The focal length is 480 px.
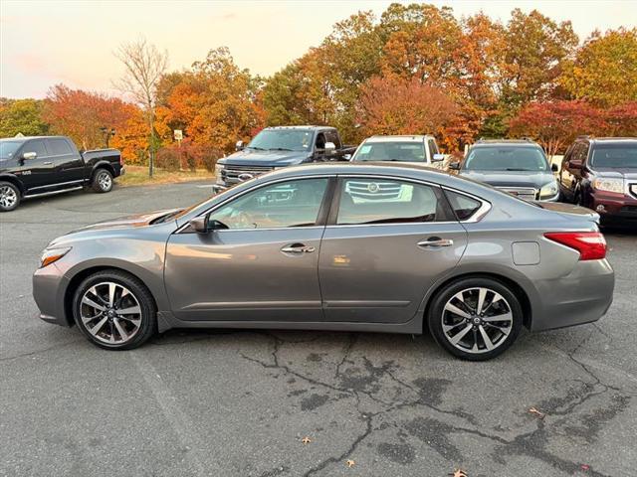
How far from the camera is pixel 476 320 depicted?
12.0 ft

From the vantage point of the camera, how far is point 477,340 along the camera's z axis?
3.69 m

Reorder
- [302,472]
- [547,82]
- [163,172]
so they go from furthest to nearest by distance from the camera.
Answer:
[547,82] → [163,172] → [302,472]

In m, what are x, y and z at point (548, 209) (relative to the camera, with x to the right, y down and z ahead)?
(1.89, -0.24, 3.90)

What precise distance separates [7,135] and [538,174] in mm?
62284

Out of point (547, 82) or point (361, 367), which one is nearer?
point (361, 367)

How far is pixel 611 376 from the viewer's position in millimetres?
3496

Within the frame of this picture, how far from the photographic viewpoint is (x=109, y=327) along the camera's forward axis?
3.98 metres

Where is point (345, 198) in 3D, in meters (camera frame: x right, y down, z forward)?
(0.22, -0.32, 3.77)

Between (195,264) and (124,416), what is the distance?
1.21m

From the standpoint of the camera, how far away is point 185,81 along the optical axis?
1796 inches

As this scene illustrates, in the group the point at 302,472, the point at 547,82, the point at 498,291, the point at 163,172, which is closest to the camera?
the point at 302,472

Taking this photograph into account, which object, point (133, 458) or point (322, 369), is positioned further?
point (322, 369)

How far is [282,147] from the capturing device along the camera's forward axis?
38.9ft

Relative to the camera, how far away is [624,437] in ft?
9.09

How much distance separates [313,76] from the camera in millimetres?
39375

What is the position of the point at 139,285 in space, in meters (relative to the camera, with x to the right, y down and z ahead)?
(-1.46, 0.39, 3.89)

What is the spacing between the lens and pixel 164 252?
381 centimetres

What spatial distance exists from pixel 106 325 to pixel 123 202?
10.4 meters

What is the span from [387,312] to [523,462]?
1.41 metres

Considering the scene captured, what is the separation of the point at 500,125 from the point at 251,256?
107 feet

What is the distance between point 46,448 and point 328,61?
128ft

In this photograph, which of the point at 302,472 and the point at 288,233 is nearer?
the point at 302,472
